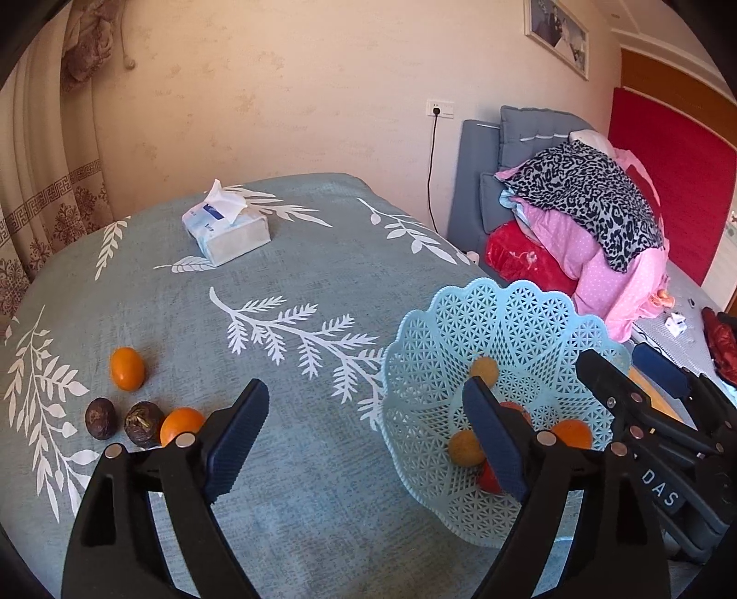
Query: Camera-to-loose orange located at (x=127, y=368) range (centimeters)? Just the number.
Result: 18.1
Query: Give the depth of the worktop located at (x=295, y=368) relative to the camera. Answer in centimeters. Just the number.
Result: 23.2
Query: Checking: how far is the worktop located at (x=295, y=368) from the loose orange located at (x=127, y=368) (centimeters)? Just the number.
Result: 15.9
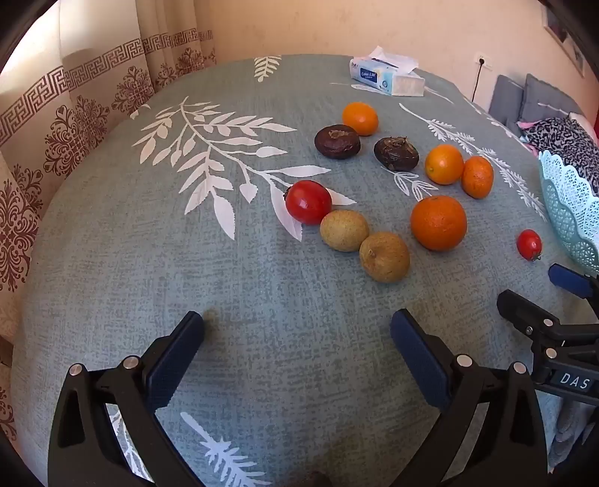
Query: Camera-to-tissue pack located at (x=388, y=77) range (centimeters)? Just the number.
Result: 28.7
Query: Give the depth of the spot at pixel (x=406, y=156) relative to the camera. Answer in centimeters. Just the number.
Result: 17.3
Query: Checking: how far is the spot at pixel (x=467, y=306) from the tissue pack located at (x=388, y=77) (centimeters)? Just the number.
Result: 37.0
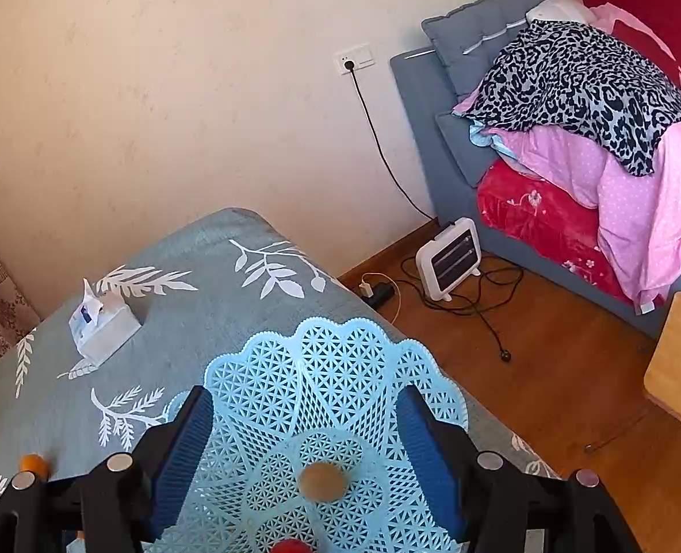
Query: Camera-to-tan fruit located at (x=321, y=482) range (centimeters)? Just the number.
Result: 19.0
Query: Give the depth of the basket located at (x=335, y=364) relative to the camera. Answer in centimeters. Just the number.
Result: 24.1
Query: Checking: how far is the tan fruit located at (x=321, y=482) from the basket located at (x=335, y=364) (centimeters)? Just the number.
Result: 8.2
